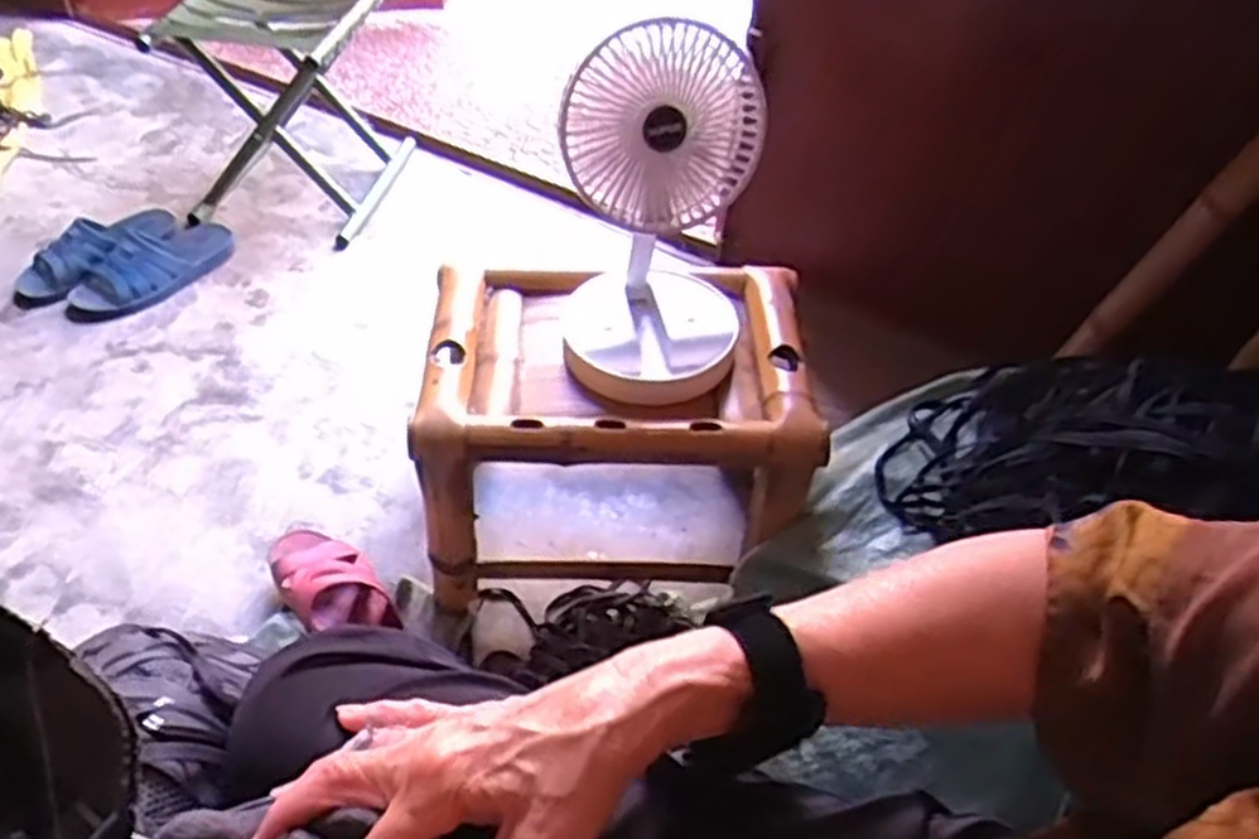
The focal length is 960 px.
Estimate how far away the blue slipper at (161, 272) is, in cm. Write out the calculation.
Edge pixels: (66, 309), (234, 236)
True size across the view ≈ 26.4 cm
Apparent size = √((234 − 66)² + (309 − 236)²) = 183 px
Distance = focal length × true size / apparent size = 960 × 26.4 / 183 = 138.5 cm
